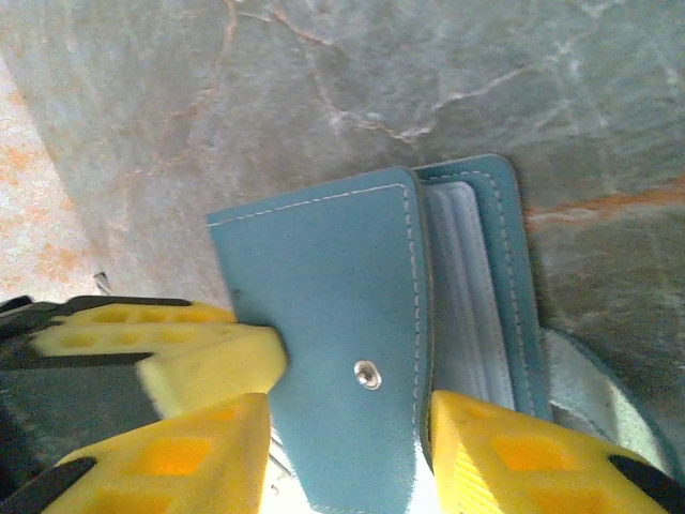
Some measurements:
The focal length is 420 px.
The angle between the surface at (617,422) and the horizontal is 21°.
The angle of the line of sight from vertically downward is 55°.
